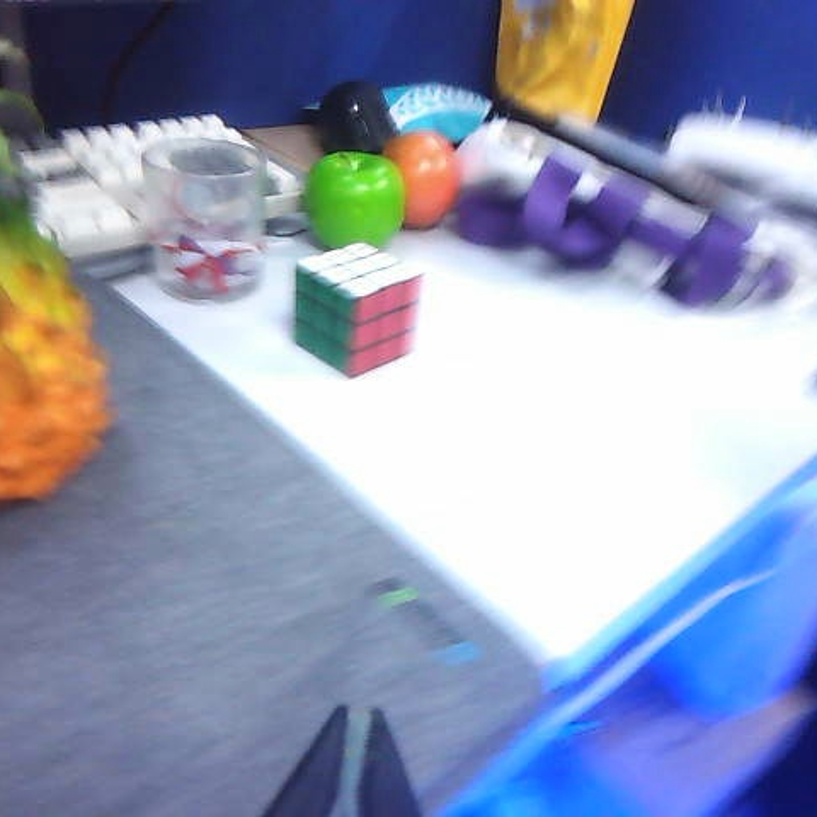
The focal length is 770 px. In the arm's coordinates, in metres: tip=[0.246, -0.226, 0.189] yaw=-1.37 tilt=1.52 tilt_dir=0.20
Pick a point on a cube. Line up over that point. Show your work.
Cube: pixel (356, 297)
Spot straight below the gripper: below the picture
Offset right in the picture ~ -0.032 m
Offset up in the picture ~ 0.347 m
Picture right, in the arm's axes = (cos(yaw), sin(yaw)) = (cos(-1.37), sin(-1.37)) = (0.199, -0.980)
Picture up, in the arm's axes = (-sin(yaw), cos(yaw)) = (0.980, 0.199)
Move = offset right * picture right + offset up * picture up = -0.032 * (0.199, -0.980) + 0.347 * (0.980, 0.199) = (0.334, 0.100) m
Goal = tip + move = (0.246, -0.226) + (0.334, 0.100) = (0.580, -0.126) m
Distance to move = sqrt(0.334**2 + 0.100**2) = 0.349 m
Lined up before the move (within 0.02 m)? 0.349 >= 0.02, so no
